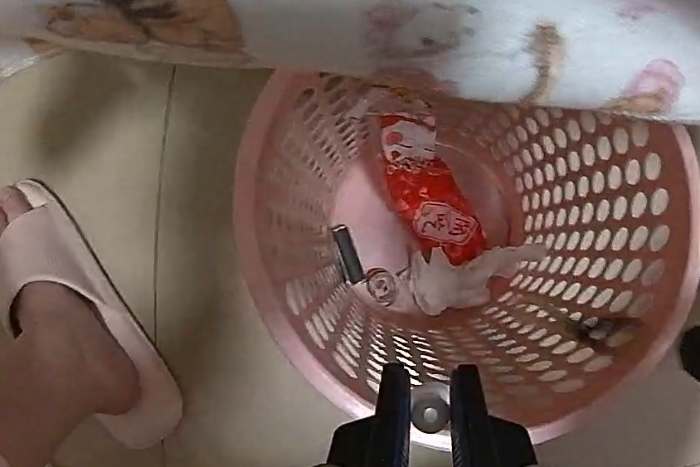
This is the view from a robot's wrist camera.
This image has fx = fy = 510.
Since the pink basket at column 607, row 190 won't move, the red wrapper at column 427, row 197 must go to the right in the image to meet it.
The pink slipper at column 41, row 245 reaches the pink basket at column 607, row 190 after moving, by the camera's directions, 0.45 meters right, 0.04 meters up and 0.01 meters back.
